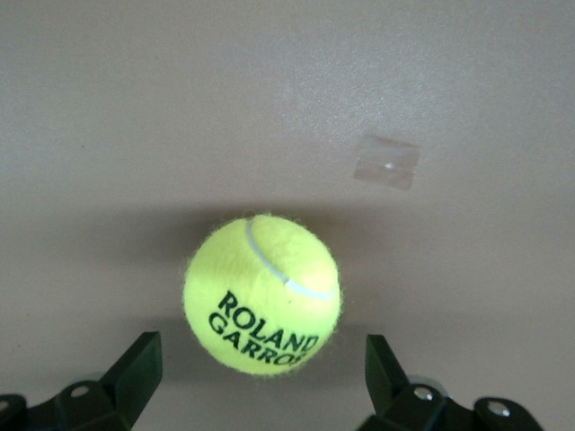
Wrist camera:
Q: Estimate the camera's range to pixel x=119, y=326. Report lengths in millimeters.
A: 199 millimeters
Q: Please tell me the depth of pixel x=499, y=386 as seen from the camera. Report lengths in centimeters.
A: 19.0 centimeters
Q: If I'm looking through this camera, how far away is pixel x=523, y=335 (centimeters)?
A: 18.5 centimeters
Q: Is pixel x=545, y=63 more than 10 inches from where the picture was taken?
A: no
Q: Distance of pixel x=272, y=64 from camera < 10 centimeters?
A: no
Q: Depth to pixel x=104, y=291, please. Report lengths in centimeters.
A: 19.6 centimeters
